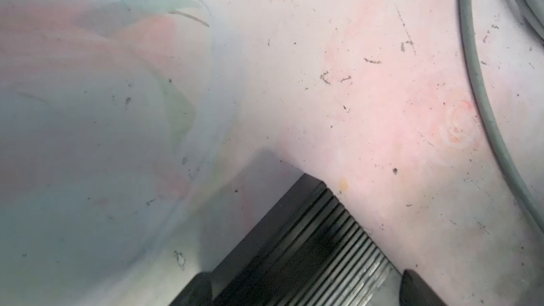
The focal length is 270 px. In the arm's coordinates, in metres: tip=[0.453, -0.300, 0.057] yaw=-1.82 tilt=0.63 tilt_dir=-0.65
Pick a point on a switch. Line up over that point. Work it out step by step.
Switch: pixel (304, 260)
Going straight down, the gripper lands at: (290, 264)
Error right in the picture ~ 0.006 m
Error up in the picture ~ 0.001 m
Picture right, in the arm's axes = (cos(yaw), sin(yaw)) = (cos(-1.82), sin(-1.82)) = (-0.247, -0.969)
Picture up, in the arm's axes = (-sin(yaw), cos(yaw)) = (0.969, -0.247)
Move = error right * picture right + error up * picture up = 0.006 * (-0.247, -0.969) + 0.001 * (0.969, -0.247) = (-0.001, -0.006) m
Target = tip + move = (0.453, -0.300) + (-0.001, -0.006) = (0.452, -0.306) m
Distance to move = sqrt((-0.001)**2 + (-0.006)**2) = 0.006 m
Lined up to begin with (within 0.02 m)? 0.006 < 0.02, so yes
